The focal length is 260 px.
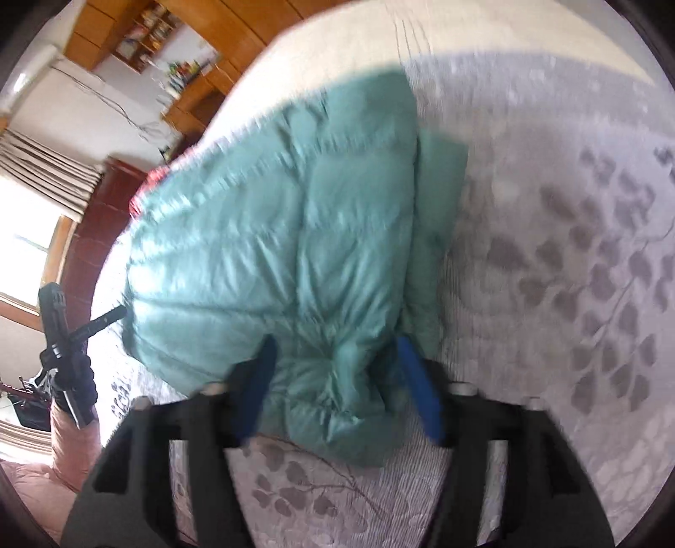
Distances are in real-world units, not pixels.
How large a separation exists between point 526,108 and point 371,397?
0.963 ft

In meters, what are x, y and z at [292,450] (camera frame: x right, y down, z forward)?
(-0.034, 0.126, 0.161)

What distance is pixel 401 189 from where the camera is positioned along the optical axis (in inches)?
5.35

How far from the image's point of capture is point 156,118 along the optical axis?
1908mm

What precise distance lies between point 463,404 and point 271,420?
12.6 centimetres

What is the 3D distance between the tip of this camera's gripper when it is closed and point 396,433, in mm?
65

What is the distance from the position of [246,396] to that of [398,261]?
94mm

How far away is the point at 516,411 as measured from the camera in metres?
0.063

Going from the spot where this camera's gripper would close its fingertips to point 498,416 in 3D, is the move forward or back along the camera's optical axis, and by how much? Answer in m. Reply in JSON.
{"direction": "back", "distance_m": 0.066}

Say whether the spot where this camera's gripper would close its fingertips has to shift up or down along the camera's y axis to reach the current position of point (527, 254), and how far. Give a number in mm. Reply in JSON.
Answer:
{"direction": "up", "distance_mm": 52}

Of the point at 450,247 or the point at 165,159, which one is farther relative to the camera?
the point at 165,159

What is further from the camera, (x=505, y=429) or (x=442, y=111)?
(x=442, y=111)

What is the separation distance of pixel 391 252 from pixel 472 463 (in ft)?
0.340

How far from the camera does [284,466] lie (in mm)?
160

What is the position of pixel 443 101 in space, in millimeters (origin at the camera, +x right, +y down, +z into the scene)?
(113, -192, 217)

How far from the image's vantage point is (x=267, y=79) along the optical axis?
0.473m

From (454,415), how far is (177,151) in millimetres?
2766

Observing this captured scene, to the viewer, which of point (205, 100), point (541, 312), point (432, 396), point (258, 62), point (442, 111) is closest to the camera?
point (432, 396)

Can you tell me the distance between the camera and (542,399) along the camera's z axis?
10.3cm

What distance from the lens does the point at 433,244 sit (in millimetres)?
143

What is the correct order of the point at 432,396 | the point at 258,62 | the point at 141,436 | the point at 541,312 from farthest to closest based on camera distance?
1. the point at 258,62
2. the point at 541,312
3. the point at 432,396
4. the point at 141,436

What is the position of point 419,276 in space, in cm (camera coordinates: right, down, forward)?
(4.5, -0.2, 13.9)

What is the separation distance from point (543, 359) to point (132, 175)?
282.6 cm

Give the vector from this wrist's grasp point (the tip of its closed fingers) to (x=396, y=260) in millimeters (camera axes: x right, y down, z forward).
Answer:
(28, -46, 1)

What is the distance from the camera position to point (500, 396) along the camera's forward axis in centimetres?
12.0

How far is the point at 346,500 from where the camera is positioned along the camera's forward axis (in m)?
0.132

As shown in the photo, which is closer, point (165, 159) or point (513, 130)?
point (513, 130)
